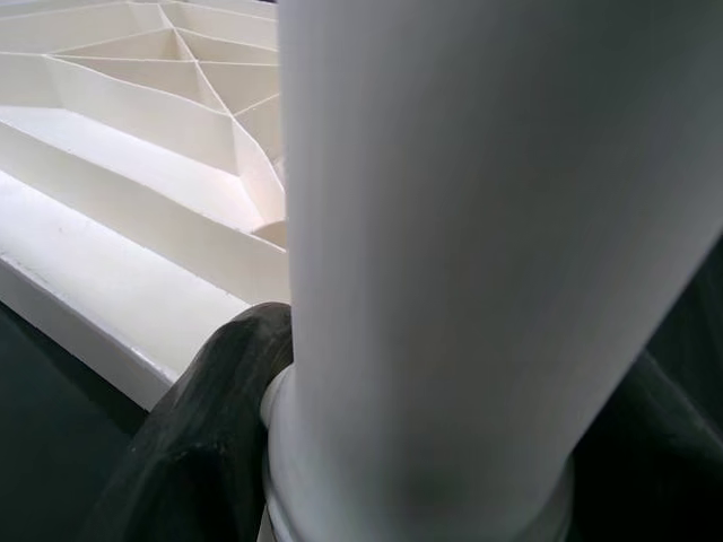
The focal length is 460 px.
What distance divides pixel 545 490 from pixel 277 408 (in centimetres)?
3.7

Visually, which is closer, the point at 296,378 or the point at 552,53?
the point at 552,53

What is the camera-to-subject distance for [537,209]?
48 mm

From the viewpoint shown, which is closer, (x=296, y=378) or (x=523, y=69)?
(x=523, y=69)

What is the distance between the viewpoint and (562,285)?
53mm

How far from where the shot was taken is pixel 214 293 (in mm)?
156

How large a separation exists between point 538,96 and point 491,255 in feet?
0.055

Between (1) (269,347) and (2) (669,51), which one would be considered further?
(1) (269,347)

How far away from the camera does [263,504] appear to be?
63mm

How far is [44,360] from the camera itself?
147 mm

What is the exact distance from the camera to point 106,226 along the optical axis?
17.8 cm

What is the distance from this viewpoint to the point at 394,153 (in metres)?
0.049

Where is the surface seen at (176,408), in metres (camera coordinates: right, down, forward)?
(-0.024, 0.018, 0.059)

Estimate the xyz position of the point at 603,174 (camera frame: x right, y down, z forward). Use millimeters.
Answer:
(25, -9, 47)

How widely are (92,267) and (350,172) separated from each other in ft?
0.475

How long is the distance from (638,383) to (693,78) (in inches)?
1.52

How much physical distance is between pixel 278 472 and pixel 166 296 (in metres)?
0.107

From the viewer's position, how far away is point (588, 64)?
0.137ft

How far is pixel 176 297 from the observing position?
153 millimetres

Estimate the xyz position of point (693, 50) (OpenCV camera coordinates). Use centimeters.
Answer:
(3.1, -2.0, 4.3)
